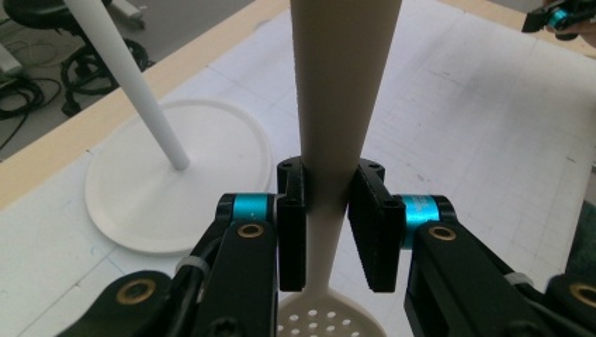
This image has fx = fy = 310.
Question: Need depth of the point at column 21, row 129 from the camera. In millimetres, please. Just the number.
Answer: 1177

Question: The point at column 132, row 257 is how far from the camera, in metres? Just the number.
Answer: 0.301

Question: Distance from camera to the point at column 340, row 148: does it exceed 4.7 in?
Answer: no

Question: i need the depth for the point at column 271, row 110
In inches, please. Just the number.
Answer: 16.3

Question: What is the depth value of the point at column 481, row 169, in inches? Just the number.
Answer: 14.6

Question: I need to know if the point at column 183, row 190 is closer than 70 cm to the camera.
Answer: yes

